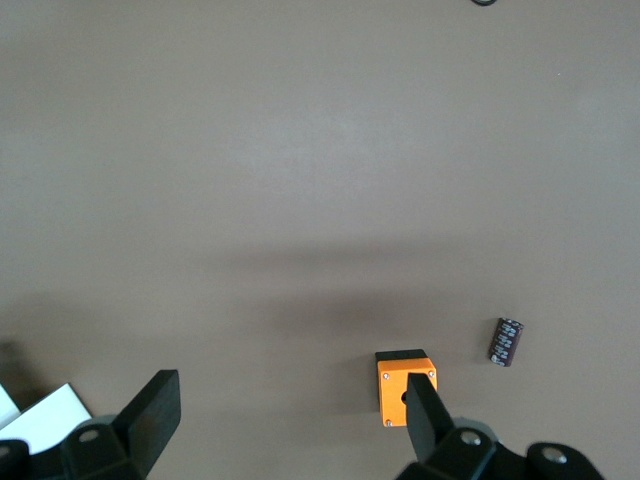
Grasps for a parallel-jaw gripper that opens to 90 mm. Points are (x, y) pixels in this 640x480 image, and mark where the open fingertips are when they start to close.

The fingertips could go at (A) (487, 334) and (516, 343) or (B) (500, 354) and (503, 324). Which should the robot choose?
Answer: A

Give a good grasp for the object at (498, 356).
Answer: [[484, 315], [519, 362]]

